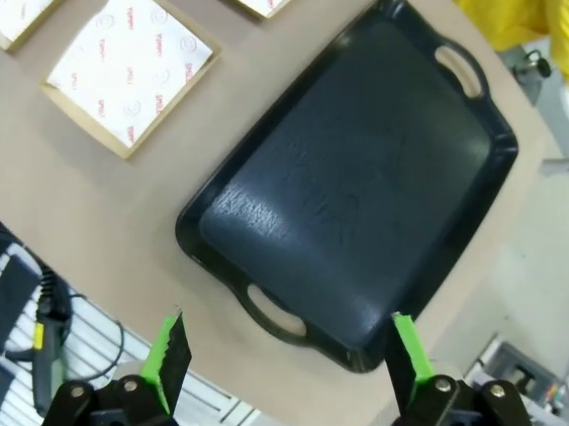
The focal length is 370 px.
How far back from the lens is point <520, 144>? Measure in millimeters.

Point <520, 144> sits about 478 millimetres away.

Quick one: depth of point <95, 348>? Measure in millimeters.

Close to 458 millimetres.

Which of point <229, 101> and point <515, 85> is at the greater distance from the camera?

The more distant is point <515, 85>.

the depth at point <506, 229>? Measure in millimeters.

I'd say 478 millimetres.

